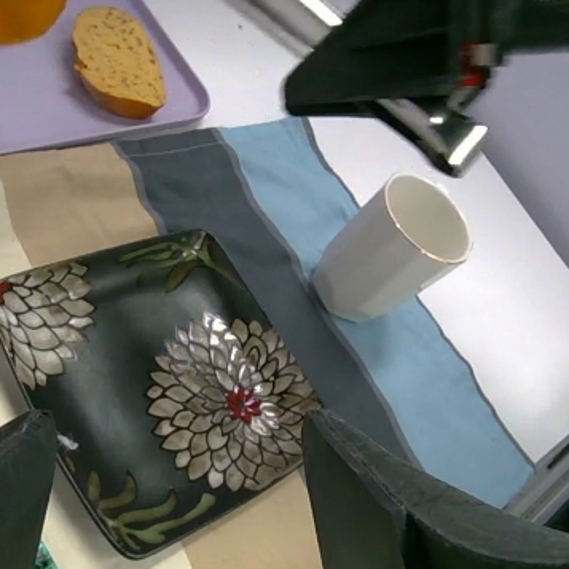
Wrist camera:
<question>Versus the cup, is the flowered plate at column 104, row 490 further right or further left in the image?</question>
<answer>left</answer>
<question>Moving the cup toward the bread: is that a move to the left or to the right in this view?</question>
<answer>left</answer>
<question>Say whether the bread appears up or down from the cup in the image.</question>
<answer>up</answer>
<question>Would the robot find the cup narrow enough for its fingers, which open to 18 cm? Reply YES or NO.</question>
<answer>YES</answer>
<question>To put the cup at the flowered plate at column 104, row 490, which way in the frame must it move? Answer with up or down.</question>
<answer>down</answer>
